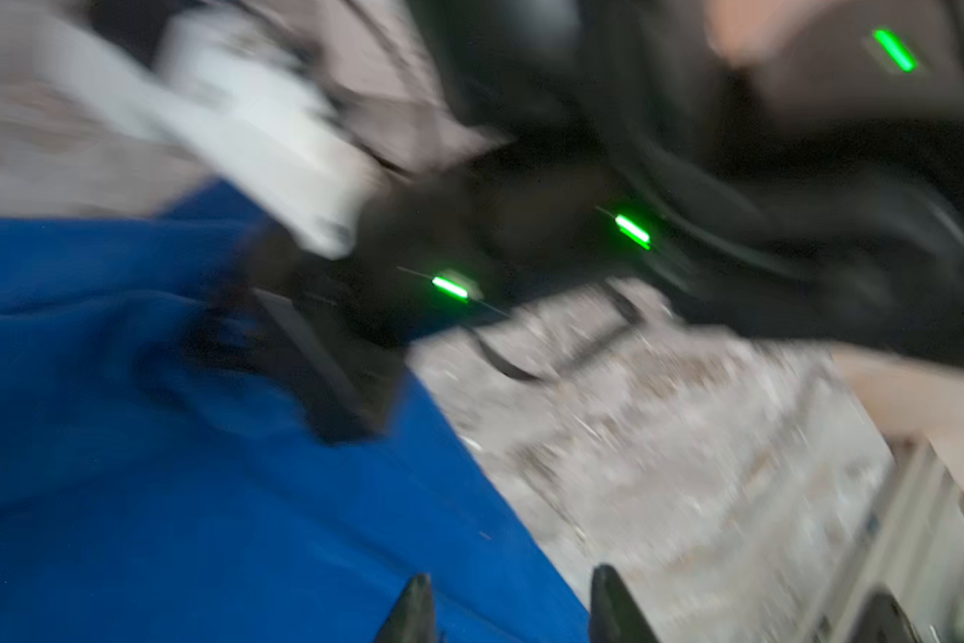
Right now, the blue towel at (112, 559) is 20.8 cm from the gripper tips.
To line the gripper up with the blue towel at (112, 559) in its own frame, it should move 16.7 cm left and 9.2 cm down.
